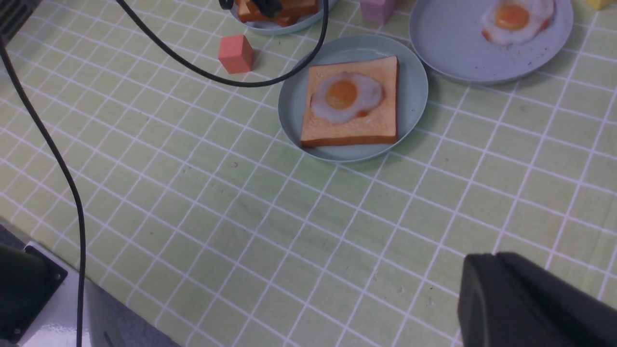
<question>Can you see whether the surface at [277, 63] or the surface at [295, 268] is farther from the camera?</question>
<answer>The surface at [277, 63].</answer>
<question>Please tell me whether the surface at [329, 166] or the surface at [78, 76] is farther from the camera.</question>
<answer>The surface at [78, 76].</answer>
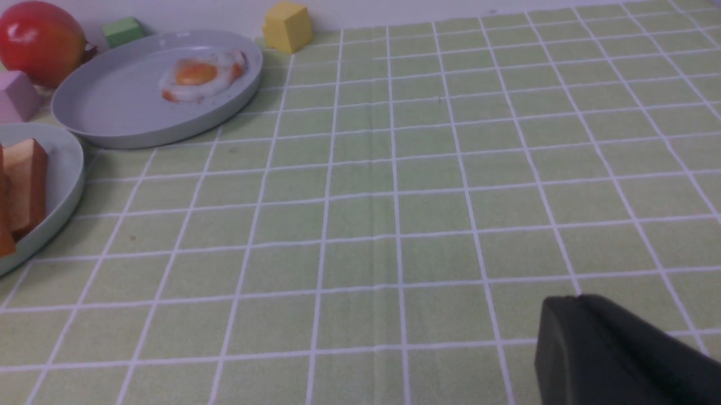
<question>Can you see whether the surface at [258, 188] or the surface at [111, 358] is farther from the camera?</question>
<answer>The surface at [258, 188].</answer>
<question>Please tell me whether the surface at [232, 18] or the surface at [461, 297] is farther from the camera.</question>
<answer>The surface at [232, 18].</answer>
